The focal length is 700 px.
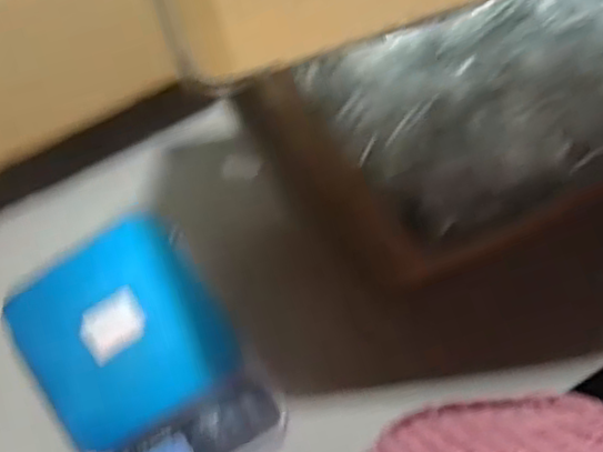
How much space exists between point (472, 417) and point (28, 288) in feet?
1.024

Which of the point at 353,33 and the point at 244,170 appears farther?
the point at 244,170

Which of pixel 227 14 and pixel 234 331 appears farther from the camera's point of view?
pixel 234 331

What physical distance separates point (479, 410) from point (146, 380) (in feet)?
0.719

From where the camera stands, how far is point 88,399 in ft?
1.553

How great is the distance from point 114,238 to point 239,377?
0.448ft

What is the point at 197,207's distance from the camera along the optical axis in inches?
21.69

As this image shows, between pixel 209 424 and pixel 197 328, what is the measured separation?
2.74 inches

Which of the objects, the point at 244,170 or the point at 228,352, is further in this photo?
the point at 244,170

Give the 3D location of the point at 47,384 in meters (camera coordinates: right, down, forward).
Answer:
(-0.185, 0.115, 0.479)

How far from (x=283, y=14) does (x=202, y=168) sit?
0.717 ft

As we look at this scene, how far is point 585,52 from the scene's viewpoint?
0.494m

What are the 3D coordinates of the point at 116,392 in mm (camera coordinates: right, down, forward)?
(-132, 119, 478)

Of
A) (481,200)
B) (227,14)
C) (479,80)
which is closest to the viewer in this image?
(227,14)

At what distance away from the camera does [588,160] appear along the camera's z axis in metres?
0.461

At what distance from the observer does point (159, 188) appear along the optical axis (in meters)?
0.553

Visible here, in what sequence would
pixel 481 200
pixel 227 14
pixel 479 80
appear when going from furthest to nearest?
pixel 479 80 → pixel 481 200 → pixel 227 14

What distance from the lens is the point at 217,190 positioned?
55.2cm

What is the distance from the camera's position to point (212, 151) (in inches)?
22.03

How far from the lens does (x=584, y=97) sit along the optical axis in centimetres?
47.1

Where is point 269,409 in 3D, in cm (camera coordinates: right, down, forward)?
(-2.4, 13.1, 49.4)

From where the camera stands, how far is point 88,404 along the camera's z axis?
0.472 metres
